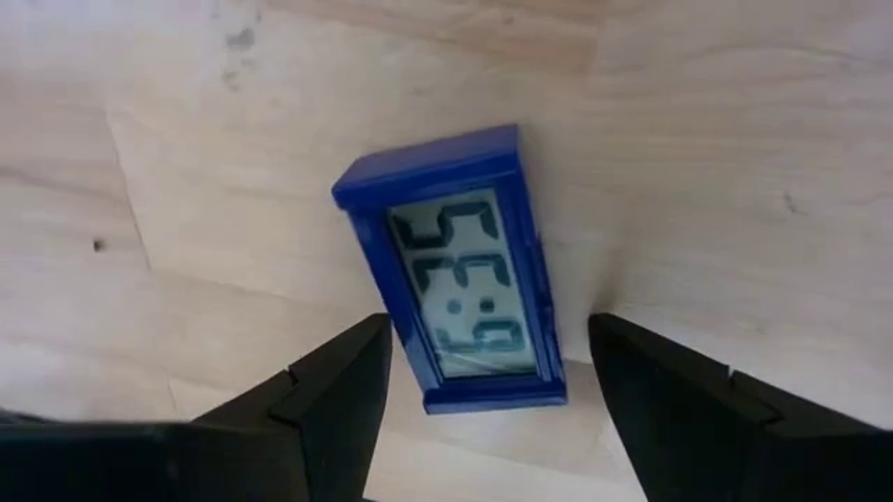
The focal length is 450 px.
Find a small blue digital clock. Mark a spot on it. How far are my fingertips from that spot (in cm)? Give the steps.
Where the fingertips would meet: pixel (491, 329), depth ≈ 10.9 cm
Small blue digital clock: pixel (433, 195), depth ≈ 7.9 cm
Forward = object depth − fingertip depth = 7.9 − 10.9 = -3.0 cm
Right of the fingertips ≈ -1.3 cm
Down from the fingertips ≈ -2.9 cm
Total distance = √(forward² + right² + down²) = √((-3.0)² + (-1.3)² + (-2.9)²) = 4.4 cm
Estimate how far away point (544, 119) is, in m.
0.08
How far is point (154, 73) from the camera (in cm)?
8.9
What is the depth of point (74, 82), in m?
0.09
